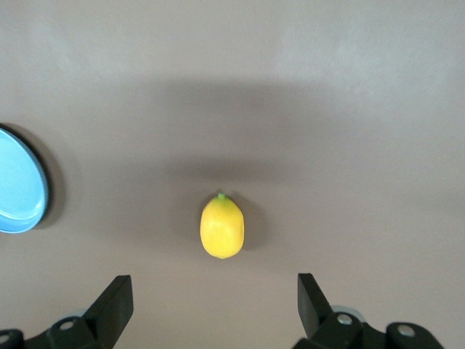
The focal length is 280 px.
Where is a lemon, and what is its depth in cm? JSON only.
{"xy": [221, 221], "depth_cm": 37.8}
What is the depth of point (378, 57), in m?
0.326
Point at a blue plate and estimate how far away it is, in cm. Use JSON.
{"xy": [23, 181], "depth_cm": 49.0}
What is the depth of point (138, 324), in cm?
55.4
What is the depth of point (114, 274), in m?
0.525
